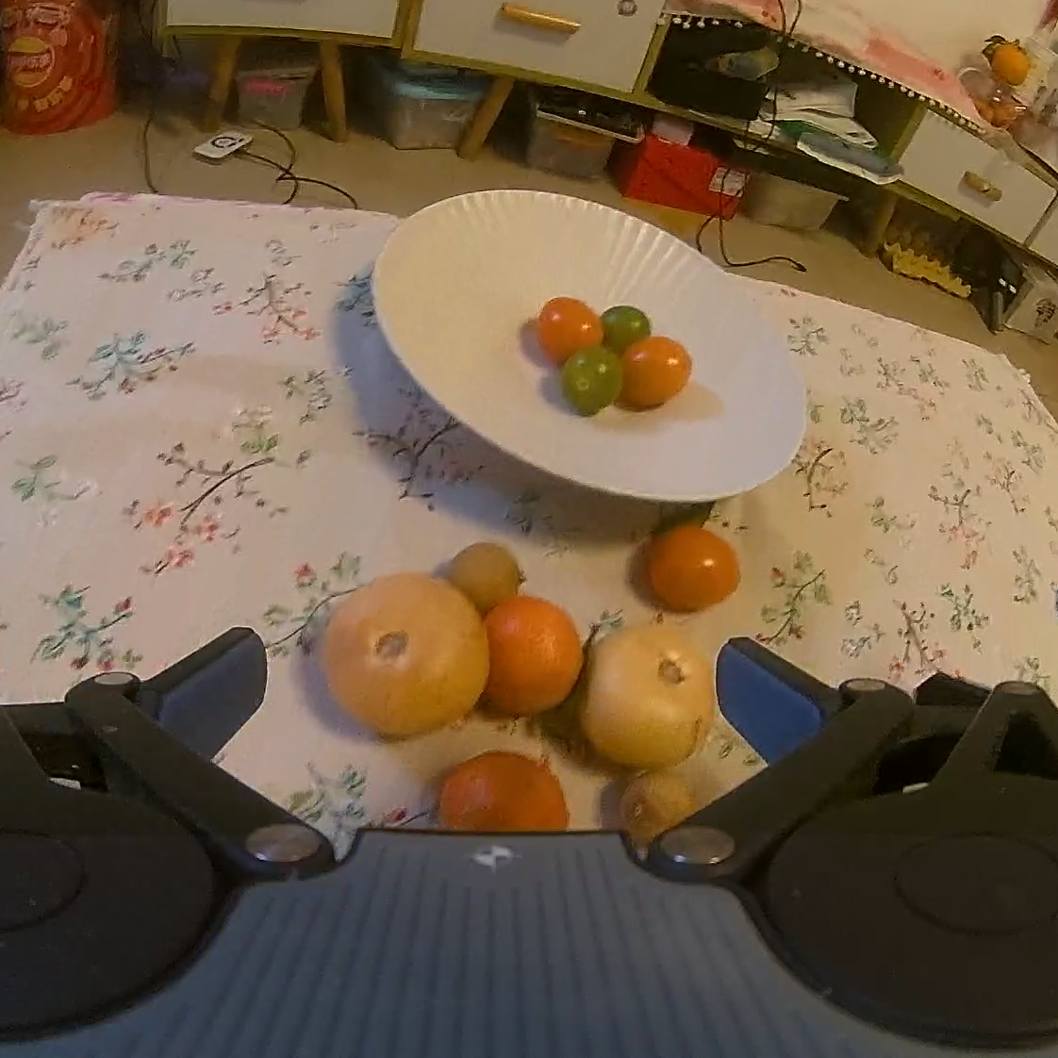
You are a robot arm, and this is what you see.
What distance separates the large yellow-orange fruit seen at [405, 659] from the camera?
Somewhere near 19.9 cm.
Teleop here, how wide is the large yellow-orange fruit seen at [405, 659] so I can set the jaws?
Around 5.0 cm, I'd say.
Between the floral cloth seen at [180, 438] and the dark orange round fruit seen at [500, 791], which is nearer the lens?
The dark orange round fruit is in front.
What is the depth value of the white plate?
Its depth is about 34.4 cm.
